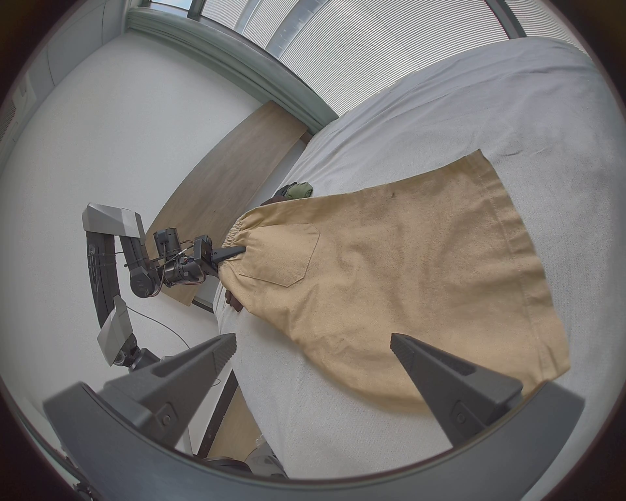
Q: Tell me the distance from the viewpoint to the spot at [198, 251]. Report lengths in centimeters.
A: 28.5
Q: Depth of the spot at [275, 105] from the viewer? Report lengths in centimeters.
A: 106.3
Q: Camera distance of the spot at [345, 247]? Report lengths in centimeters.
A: 24.4
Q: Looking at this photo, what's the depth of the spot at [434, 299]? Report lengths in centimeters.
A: 13.0
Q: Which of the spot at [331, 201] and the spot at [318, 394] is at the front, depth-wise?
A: spot at [318, 394]
